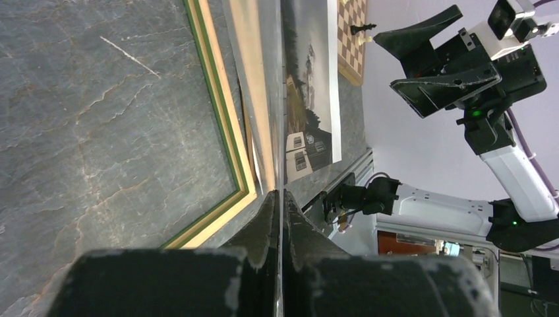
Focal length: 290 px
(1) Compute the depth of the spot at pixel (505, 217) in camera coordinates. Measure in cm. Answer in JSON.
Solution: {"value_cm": 55.8}
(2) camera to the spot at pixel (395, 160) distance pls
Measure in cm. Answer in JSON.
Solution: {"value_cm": 98.0}
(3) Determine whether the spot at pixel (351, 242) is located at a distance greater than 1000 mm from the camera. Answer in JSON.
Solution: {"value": false}
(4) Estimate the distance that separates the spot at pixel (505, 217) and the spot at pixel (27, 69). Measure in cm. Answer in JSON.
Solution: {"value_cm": 74.9}
